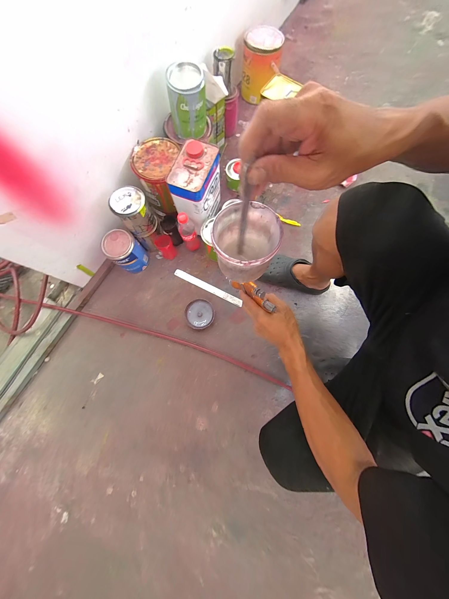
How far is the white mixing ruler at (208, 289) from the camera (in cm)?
72.6
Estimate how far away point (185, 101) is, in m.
0.532
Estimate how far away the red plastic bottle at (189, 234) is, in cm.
66.0
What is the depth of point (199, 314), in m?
0.676
